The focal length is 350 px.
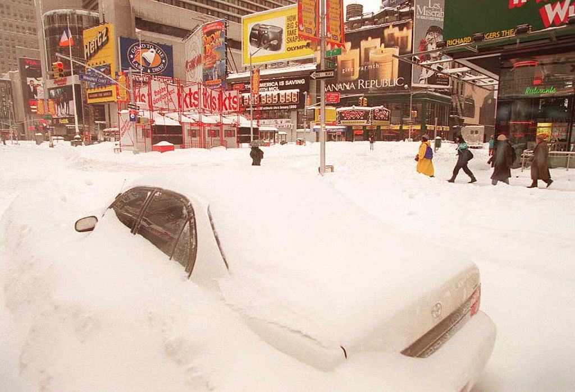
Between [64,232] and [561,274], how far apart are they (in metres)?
6.66

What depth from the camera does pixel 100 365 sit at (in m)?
2.05

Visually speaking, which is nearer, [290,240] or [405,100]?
[290,240]

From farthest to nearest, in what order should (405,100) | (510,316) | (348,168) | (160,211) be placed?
(405,100), (348,168), (510,316), (160,211)

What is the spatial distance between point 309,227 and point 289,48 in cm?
5604

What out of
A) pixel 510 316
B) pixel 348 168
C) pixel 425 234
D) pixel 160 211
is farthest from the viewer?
pixel 348 168

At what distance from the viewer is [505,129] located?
15.8 m

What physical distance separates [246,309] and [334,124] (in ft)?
218

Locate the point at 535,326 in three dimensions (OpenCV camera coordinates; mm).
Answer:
(2326, 1227, 3252)

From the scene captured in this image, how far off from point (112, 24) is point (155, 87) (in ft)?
147

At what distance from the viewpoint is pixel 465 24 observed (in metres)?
13.9

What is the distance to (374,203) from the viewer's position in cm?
840

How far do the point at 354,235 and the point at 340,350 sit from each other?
0.96 m

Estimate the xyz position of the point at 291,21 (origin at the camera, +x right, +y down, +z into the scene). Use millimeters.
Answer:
(546, -26102, 51812)

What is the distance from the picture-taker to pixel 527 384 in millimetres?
2502

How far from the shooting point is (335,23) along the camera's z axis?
12.8 meters

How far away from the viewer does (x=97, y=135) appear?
73.2 meters

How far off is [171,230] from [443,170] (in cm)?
1559

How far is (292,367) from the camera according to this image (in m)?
1.61

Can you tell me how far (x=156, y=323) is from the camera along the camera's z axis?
6.92 ft

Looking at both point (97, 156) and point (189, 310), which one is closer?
point (189, 310)

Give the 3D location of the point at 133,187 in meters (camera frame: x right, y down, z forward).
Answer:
(-1.49, -0.08, 3.36)

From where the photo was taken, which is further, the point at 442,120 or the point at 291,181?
the point at 442,120
